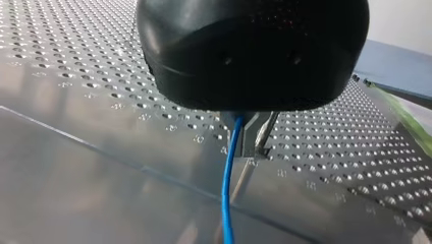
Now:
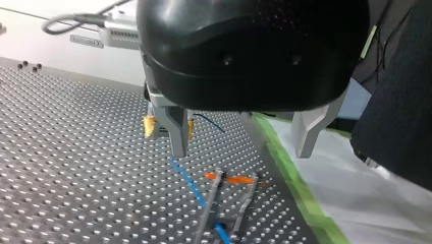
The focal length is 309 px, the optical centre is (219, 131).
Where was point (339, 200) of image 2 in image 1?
out of view
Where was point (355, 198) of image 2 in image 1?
out of view
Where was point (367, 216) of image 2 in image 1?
out of view
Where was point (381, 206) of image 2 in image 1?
out of view
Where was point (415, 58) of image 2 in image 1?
out of view
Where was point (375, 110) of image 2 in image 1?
out of view
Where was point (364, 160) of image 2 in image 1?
out of view
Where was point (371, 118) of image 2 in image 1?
out of view
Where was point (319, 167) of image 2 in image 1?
out of view
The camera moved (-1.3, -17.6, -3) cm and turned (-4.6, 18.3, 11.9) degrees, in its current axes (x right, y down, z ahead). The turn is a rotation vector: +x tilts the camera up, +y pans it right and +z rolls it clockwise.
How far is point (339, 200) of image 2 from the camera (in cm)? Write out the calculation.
Same point in image 1: out of view, so can't triangulate
Depth ≈ 54.5 cm
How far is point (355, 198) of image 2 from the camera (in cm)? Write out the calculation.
Same point in image 1: out of view, so can't triangulate
Depth ≈ 57.7 cm
